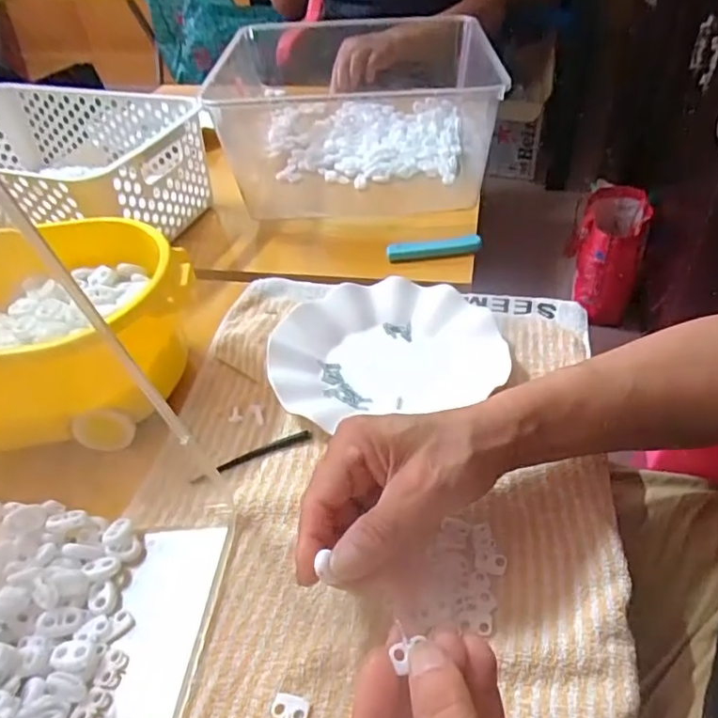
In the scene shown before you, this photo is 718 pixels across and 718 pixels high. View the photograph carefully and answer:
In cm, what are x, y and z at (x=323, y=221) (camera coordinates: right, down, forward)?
(-3.8, -15.4, 65.5)

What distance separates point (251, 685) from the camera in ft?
0.951

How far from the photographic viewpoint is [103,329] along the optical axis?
11.09 inches

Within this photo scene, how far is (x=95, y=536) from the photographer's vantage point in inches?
14.13

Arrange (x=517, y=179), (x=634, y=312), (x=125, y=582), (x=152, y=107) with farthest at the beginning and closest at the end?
(x=517, y=179) → (x=634, y=312) → (x=152, y=107) → (x=125, y=582)

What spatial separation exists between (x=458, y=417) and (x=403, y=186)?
1.569ft

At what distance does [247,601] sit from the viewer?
1.070 feet

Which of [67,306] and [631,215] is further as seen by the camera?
[631,215]

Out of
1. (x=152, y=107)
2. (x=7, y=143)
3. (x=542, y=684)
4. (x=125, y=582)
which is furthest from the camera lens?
(x=7, y=143)

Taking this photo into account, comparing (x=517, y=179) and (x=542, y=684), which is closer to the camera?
(x=542, y=684)

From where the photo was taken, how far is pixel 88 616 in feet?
1.051

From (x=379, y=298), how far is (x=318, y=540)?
0.922ft

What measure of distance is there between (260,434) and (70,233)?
0.223 meters

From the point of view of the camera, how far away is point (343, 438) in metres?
0.297

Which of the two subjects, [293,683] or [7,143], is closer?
[293,683]

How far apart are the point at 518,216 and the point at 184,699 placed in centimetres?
169.4

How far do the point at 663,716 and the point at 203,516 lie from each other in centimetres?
31.6

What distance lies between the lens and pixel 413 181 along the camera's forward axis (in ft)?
2.361

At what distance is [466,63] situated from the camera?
84.9 cm

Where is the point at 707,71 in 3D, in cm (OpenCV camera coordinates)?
(60.3, -49.4, 97.2)

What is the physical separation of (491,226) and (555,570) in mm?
1559

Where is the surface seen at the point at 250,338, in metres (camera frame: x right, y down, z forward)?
(-0.091, -0.016, 0.496)

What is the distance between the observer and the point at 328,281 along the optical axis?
57.7 centimetres
